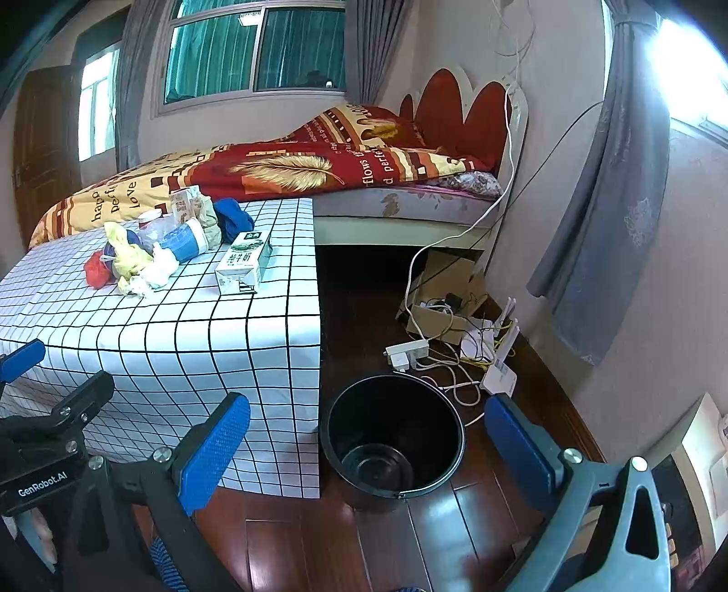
From where the picture was taken, the spot at <422, 345> is about 847 millimetres away.
From where the picture was taken, the spot at <297, 292> is about 342 millimetres away.
From where the picture was taken, the spot at <372, 509> is about 488 millimetres away.
From where the picture was taken, the spot at <173, 122> is about 1404 millimetres away.
From where the picture was taken, the spot at <436, 318> is about 915 millimetres away.
From where the picture was taken, the spot at <274, 466> is about 474 millimetres away.
The camera sees the spot at <365, 299> at a depth of 1110 millimetres.
